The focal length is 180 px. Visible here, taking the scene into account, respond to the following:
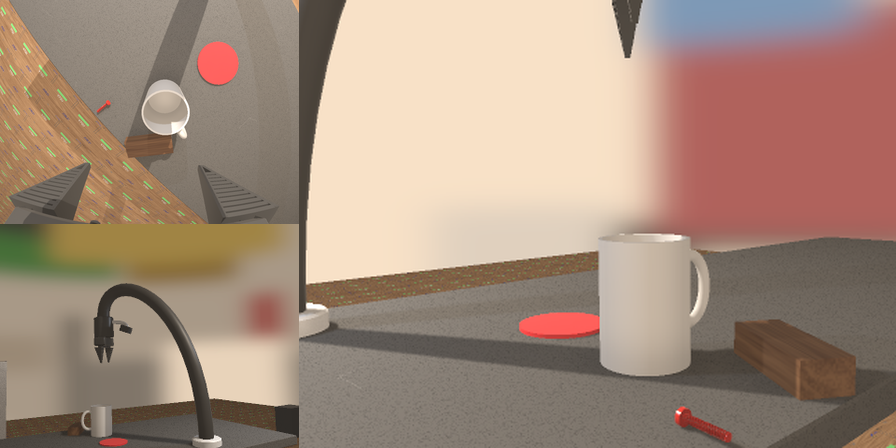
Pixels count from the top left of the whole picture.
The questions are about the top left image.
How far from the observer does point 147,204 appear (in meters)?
1.291

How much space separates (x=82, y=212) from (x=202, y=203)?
1398 mm

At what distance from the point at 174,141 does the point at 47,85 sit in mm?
982

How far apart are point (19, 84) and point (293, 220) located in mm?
1828

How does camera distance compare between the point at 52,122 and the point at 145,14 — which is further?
the point at 52,122

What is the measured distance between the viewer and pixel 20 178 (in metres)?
1.351

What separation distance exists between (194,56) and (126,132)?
0.230m

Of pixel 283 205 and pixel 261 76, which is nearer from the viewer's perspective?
pixel 261 76

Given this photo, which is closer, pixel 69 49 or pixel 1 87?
pixel 69 49

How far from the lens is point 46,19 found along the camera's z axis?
33.4cm

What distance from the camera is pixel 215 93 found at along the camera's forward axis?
0.368 meters

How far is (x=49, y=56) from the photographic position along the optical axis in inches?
14.32

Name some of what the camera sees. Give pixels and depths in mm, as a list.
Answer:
- bolt [107,103]: 380 mm
- coaster [217,63]: 342 mm
- block [149,145]: 388 mm
- mug [166,109]: 383 mm

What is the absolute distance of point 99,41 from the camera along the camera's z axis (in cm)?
34.8

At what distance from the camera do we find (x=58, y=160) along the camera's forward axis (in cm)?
121.1

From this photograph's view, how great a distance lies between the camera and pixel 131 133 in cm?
41.2

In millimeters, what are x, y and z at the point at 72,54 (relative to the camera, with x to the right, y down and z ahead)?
(-174, -129, 360)

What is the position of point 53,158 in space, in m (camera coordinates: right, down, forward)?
(-0.749, 0.361, 1.212)
